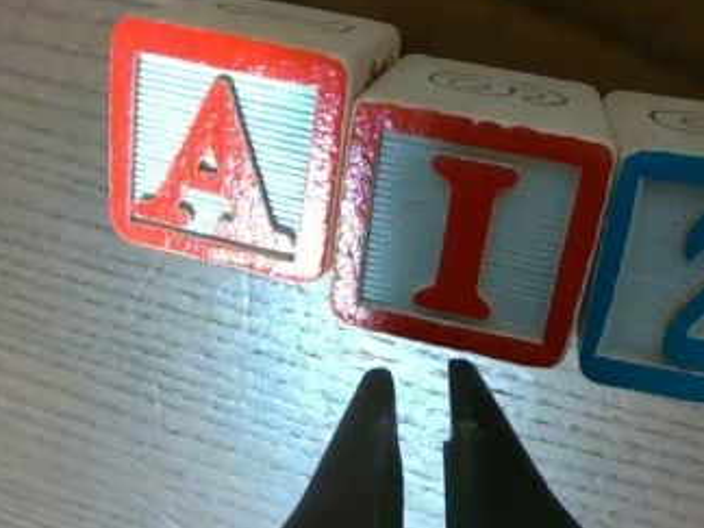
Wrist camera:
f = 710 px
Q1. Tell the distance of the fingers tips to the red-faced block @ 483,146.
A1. 1.7 inches

